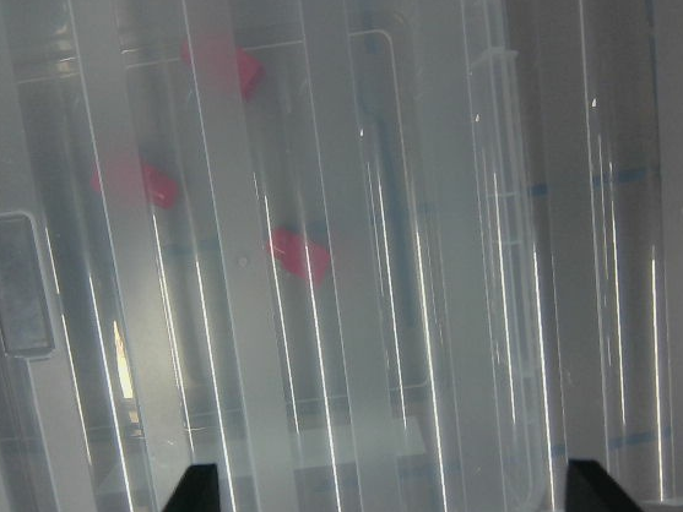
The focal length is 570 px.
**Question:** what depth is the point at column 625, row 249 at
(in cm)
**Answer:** Estimated at 49.5 centimeters.

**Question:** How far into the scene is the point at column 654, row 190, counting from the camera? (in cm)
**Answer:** Estimated at 48.9 centimeters.

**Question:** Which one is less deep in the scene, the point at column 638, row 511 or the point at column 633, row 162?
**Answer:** That's the point at column 638, row 511.

